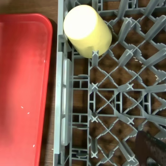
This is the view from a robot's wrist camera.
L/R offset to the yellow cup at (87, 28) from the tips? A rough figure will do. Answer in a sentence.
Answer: Centering the tool tip on the yellow cup at (87, 28) calls for a sideways translation of 4 centimeters to the right.
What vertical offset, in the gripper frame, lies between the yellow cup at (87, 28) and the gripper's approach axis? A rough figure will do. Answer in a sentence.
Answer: To line the gripper up with the yellow cup at (87, 28) in its own frame, it must move 5 centimeters up.
